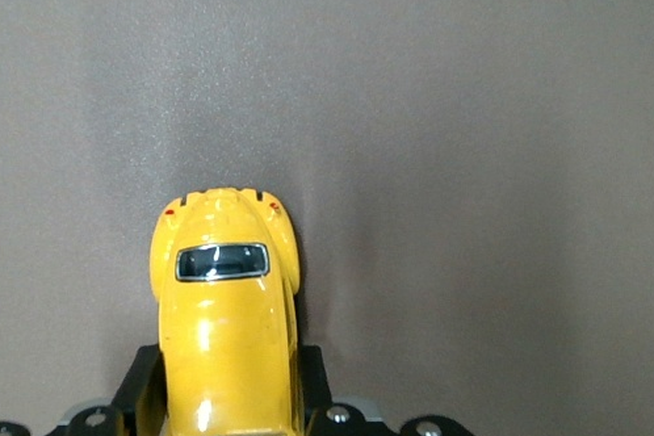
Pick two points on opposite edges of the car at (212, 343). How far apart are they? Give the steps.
True size: about 3.9 cm
Edges: (160, 345), (297, 341)
Size in the image = sqrt((297 - 160)^2 + (345 - 341)^2) = 137 px
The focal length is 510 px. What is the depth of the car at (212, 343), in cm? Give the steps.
Distance from the camera = focal length * true size / size in the image = 510 * 3.9 / 137 = 14.5 cm
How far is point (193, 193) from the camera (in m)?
0.158
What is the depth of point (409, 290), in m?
0.171
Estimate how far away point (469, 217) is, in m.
0.170
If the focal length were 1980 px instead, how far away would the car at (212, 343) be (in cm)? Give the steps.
Distance from the camera = focal length * true size / size in the image = 1980 * 3.9 / 137 = 56.4 cm
